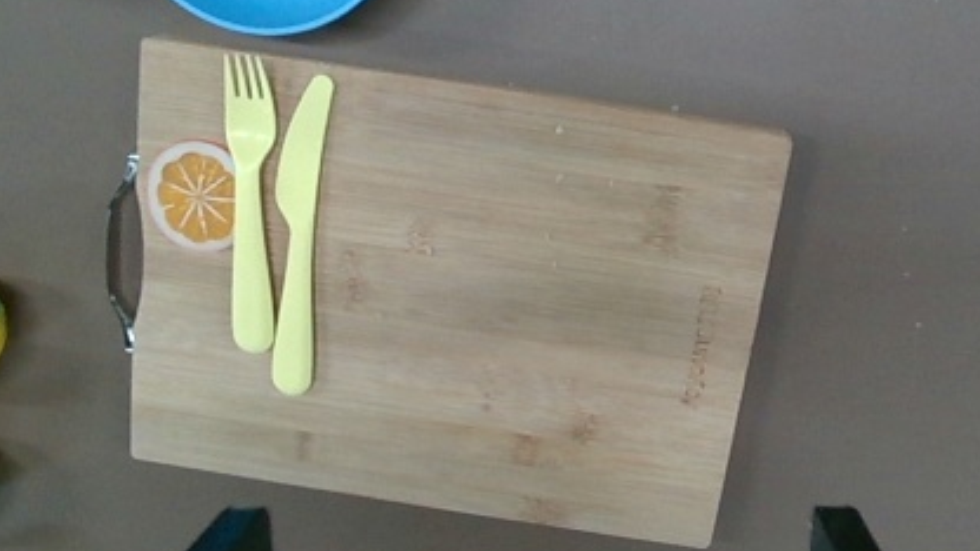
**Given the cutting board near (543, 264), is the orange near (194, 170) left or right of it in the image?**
left

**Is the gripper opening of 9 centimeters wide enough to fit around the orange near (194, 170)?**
Yes

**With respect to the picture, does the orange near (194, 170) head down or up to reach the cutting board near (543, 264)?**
down

